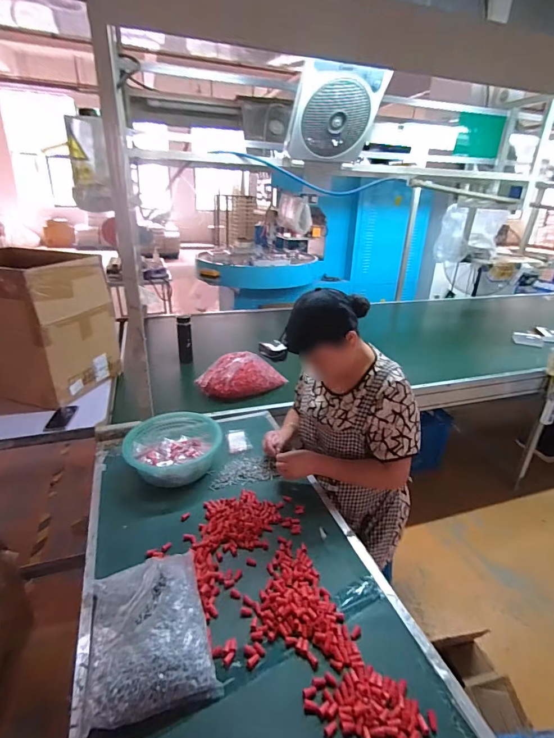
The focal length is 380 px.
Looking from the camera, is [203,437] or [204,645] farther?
[203,437]

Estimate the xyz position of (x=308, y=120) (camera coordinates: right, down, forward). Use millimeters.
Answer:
(115, -919, 1387)

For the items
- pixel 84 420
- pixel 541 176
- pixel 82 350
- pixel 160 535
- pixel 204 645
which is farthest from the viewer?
pixel 541 176

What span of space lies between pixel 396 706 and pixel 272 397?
1127 millimetres

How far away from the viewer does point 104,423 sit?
1305mm

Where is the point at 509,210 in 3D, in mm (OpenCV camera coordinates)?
(1429, -974, 2304)

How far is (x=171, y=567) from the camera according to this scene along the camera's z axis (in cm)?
76.3

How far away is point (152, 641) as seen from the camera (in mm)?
642

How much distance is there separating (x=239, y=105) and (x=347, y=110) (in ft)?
2.889

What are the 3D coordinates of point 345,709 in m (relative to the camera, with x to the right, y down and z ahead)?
(0.111, 0.548, 0.604)

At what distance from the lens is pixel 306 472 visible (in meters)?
1.088

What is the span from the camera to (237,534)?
901 mm

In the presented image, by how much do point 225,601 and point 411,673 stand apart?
36.1 cm

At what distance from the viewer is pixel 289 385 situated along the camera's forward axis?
64.22 inches

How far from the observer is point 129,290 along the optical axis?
1.112m

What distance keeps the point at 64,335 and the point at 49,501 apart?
3.695 ft

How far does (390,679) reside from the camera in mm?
643

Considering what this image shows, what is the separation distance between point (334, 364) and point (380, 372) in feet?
0.433

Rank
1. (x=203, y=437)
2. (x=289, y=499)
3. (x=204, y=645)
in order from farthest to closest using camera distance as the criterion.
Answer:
(x=203, y=437) > (x=289, y=499) > (x=204, y=645)

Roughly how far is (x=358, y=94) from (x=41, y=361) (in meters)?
1.467

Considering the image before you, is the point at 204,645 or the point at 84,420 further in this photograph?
the point at 84,420

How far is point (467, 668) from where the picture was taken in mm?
1178

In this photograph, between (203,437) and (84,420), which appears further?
(84,420)
